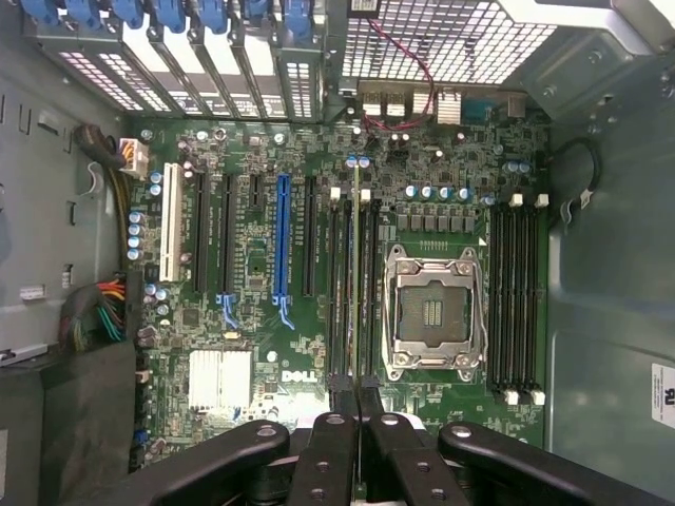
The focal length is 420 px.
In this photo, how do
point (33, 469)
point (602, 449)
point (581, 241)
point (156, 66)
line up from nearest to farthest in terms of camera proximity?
point (33, 469) < point (156, 66) < point (602, 449) < point (581, 241)

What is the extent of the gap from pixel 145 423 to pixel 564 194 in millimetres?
354

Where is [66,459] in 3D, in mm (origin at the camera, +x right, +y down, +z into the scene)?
(-139, 104, 211)

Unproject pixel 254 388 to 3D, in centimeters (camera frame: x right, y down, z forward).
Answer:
(-6.1, 9.8, 31.1)

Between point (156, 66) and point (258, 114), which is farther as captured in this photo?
point (258, 114)

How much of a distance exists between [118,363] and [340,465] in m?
0.228

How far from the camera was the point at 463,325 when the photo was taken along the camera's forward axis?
31.7 centimetres

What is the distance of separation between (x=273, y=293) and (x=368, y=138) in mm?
134

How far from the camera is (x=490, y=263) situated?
321mm

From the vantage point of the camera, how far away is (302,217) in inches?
12.43

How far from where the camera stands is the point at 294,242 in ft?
1.033

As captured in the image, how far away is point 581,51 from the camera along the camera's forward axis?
21.6 cm

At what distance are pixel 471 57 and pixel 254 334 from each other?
23.9cm

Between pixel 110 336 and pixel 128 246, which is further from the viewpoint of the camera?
pixel 128 246

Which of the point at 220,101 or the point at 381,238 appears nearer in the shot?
the point at 220,101

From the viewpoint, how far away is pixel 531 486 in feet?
0.278

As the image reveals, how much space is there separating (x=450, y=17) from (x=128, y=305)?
269 millimetres

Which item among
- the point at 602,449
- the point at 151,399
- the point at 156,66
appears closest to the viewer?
the point at 156,66

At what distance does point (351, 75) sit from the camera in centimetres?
28.0

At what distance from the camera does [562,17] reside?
0.622 ft

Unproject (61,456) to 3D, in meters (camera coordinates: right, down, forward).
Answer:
(-0.139, 0.101, 0.207)

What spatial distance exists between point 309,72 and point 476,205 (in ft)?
0.541

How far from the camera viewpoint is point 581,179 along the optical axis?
286 mm
